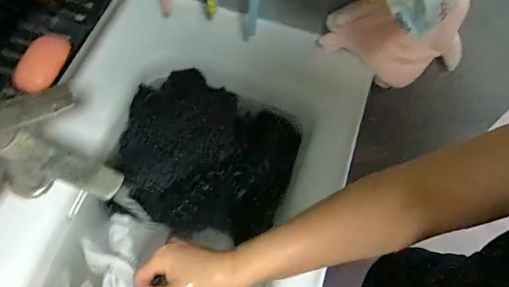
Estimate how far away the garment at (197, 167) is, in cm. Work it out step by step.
Edges: (122, 132), (284, 195)
Real span ≈ 29.0 cm
Apparent span = sqrt((284 - 122)^2 + (195 - 132)^2) = 174 px
Focal length ≈ 460 px
Depth = focal length * real span / apparent span = 460 * 29.0 / 174 = 76.7 cm
